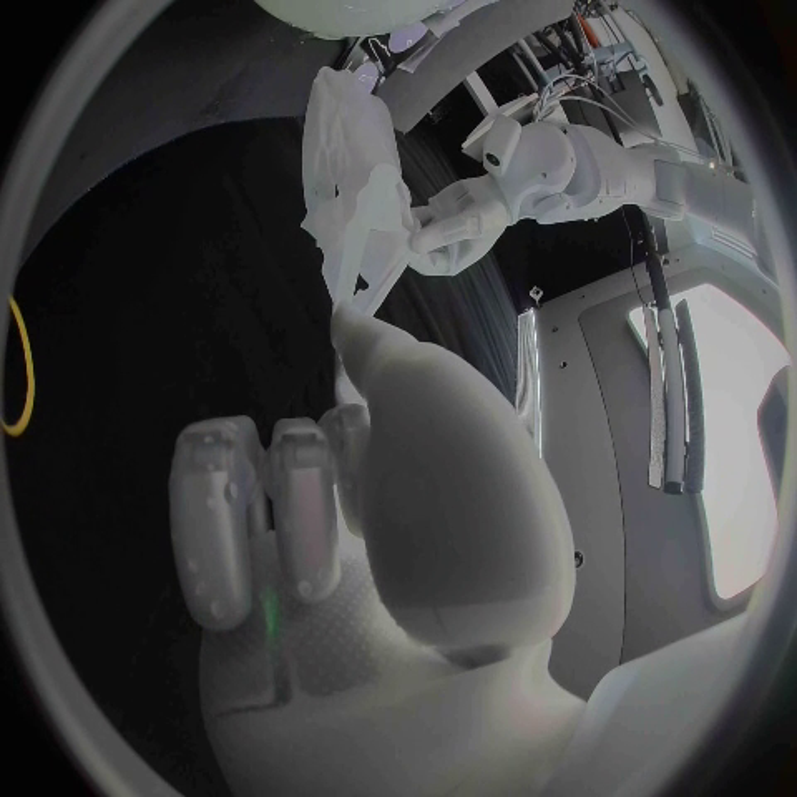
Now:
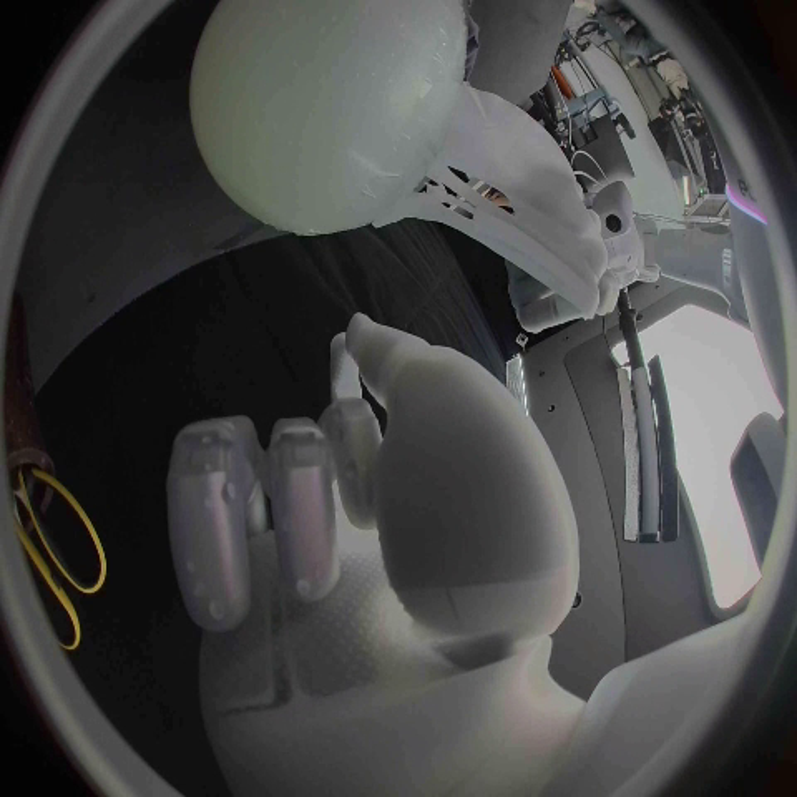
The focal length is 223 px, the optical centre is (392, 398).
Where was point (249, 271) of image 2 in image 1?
[252, 184]
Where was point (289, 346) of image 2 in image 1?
[293, 258]
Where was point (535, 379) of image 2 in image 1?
[548, 335]
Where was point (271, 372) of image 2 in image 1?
[272, 283]
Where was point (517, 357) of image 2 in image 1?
[530, 312]
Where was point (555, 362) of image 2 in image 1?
[569, 320]
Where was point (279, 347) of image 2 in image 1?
[282, 259]
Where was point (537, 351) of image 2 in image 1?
[551, 306]
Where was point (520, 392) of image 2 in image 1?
[531, 347]
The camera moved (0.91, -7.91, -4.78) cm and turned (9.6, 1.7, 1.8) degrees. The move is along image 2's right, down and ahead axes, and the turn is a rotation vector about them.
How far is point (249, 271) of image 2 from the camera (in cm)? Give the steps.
Match in image 1: (252, 184)
Lens distortion: too large to triangulate
Depth by eye ≈ 53.9 cm
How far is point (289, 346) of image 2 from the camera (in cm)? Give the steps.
Match in image 1: (293, 258)
Lens distortion: too large to triangulate
Depth by eye ≈ 59.8 cm
